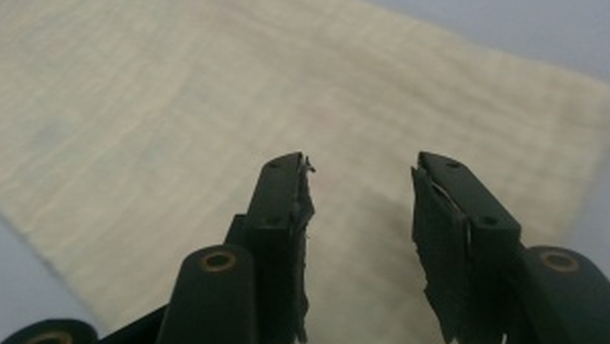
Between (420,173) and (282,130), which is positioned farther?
(282,130)

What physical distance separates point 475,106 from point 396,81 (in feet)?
0.099

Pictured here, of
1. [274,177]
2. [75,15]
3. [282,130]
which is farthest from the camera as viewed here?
[75,15]

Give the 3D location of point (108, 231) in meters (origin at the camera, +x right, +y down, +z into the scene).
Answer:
(-0.069, 0.021, 0.159)

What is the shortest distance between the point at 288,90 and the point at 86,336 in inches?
5.02

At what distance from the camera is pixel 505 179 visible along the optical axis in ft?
0.453

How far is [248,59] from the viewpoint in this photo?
7.22 inches

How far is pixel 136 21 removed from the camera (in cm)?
20.7

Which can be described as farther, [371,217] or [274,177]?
[371,217]

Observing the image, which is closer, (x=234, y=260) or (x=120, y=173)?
(x=234, y=260)

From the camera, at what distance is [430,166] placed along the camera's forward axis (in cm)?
9.4

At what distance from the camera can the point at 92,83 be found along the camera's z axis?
194 mm

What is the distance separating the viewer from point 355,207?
0.144 m

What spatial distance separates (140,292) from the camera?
0.145m

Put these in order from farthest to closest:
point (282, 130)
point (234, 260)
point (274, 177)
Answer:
point (282, 130) → point (274, 177) → point (234, 260)

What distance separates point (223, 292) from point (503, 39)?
0.487 ft

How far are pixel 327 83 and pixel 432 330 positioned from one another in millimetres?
96

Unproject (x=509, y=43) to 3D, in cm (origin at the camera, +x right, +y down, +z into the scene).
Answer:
(7.7, -4.9, 16.2)

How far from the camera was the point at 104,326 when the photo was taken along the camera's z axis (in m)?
0.142

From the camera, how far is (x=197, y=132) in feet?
0.561

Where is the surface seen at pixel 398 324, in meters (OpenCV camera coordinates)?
(0.027, 0.043, 0.125)

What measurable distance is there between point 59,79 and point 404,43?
0.496 feet

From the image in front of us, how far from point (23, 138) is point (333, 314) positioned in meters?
0.149
